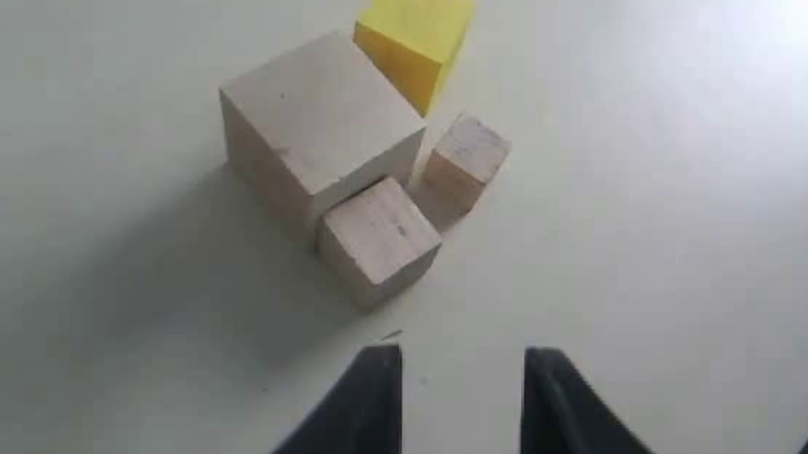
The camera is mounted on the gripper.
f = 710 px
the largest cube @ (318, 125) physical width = 103 millimeters.
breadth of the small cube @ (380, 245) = 61 millimeters.
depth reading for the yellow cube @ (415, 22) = 454 millimeters.
